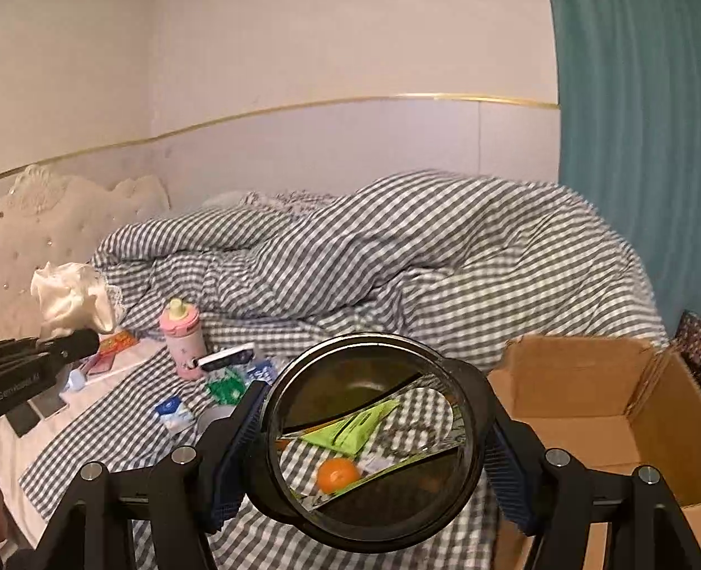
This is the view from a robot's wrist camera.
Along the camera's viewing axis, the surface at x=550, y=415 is 0.44 m out.
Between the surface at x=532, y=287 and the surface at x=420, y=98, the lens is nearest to the surface at x=532, y=287.
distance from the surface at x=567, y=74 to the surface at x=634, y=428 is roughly 1.31 m
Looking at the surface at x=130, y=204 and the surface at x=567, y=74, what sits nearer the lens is the surface at x=567, y=74.
